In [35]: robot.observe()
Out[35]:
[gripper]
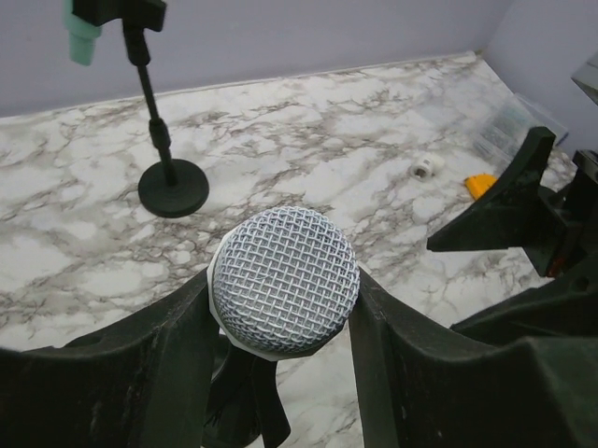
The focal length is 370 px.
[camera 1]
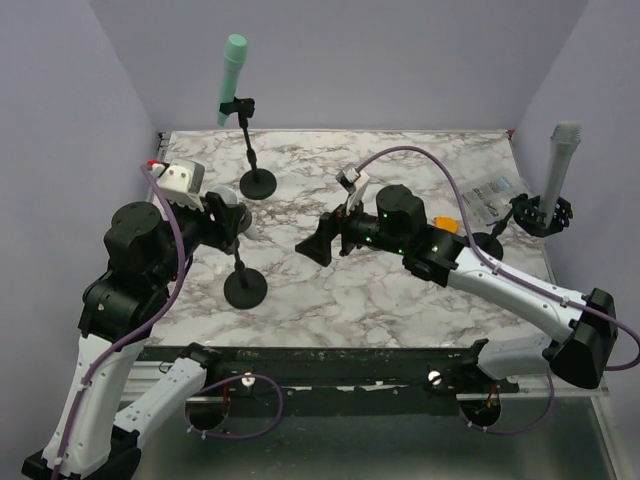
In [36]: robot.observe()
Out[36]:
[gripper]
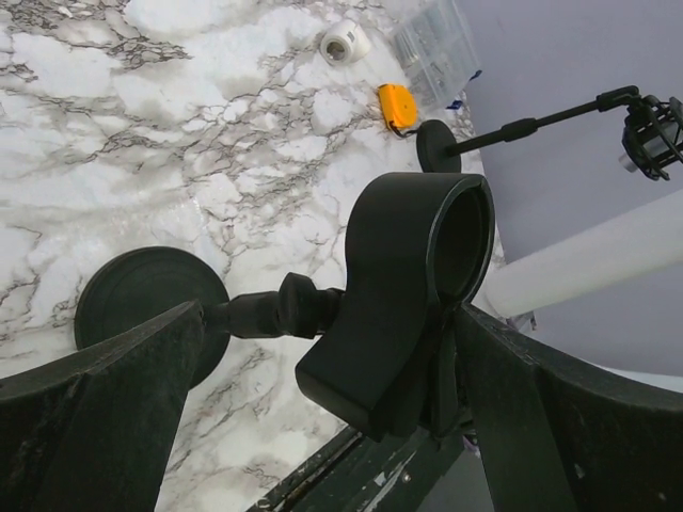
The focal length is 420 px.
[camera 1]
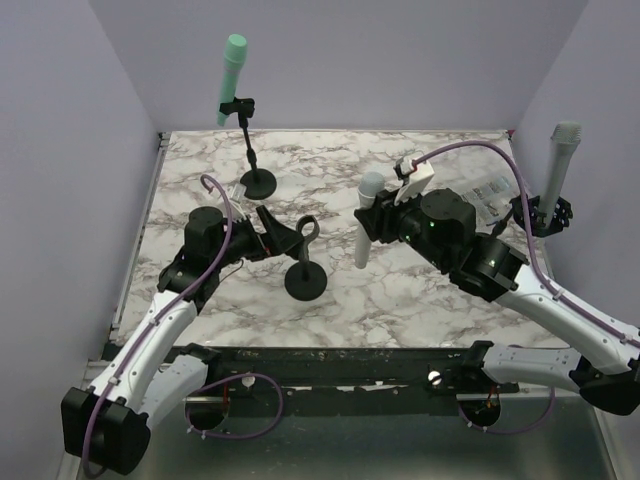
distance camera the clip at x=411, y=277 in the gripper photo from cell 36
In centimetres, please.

Approximately 14.0 cm

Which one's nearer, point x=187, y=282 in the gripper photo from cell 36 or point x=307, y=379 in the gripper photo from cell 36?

Point x=307, y=379 in the gripper photo from cell 36

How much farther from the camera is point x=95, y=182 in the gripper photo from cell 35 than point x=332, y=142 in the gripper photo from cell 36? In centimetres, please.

10.8 cm

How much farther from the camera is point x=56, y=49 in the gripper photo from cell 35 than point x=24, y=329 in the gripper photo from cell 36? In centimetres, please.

32.4 cm

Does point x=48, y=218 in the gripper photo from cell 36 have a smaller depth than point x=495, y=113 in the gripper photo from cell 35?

Yes

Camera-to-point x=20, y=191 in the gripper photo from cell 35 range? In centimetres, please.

Approximately 55.5 cm

